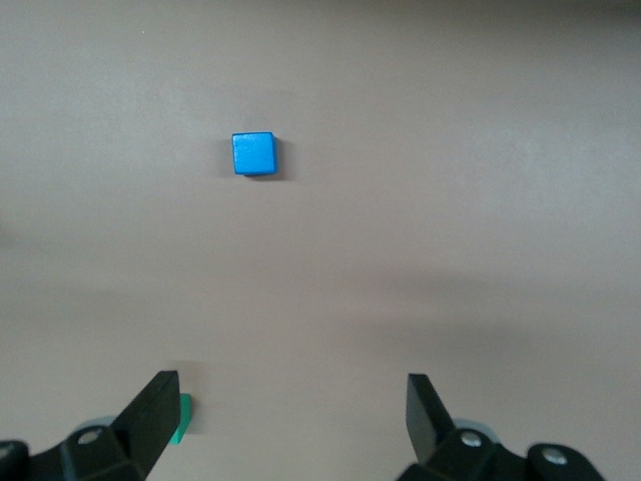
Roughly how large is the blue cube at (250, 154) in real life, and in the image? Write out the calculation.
Actual span: about 5.4 cm
Endpoints: (232, 154), (276, 154)
Apparent span = 276 - 232 = 44 px
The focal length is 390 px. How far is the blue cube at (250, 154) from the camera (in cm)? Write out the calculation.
Depth = focal length * actual span / apparent span = 390 * 5.4 / 44 = 47.9 cm
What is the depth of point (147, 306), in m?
0.556
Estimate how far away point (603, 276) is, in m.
0.569
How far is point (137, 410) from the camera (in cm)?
11.9
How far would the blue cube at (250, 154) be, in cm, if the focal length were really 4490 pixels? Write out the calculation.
Depth = focal length * actual span / apparent span = 4490 * 5.4 / 44 = 551.0 cm
